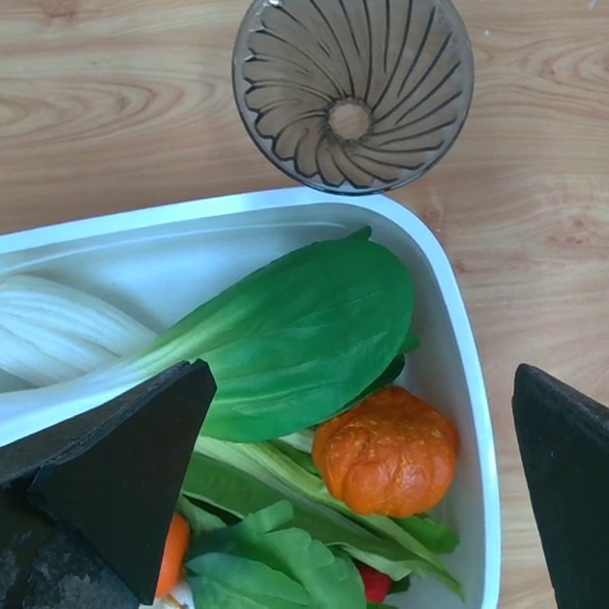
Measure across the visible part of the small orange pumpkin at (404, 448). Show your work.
Actual size ≈ 7.5 cm
Edges: (331, 492), (450, 422)
Apparent size = sqrt((450 - 331)^2 + (492 - 422)^2) = 138 px
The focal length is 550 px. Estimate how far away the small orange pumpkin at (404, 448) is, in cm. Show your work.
Distance = focal length * actual size / apparent size = 550 * 7.5 / 138 = 29.9 cm
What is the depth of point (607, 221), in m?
0.341
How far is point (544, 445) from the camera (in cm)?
12.3
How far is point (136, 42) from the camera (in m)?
0.324
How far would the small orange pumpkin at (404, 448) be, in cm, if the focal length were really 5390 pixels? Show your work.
Distance = focal length * actual size / apparent size = 5390 * 7.5 / 138 = 292.9 cm
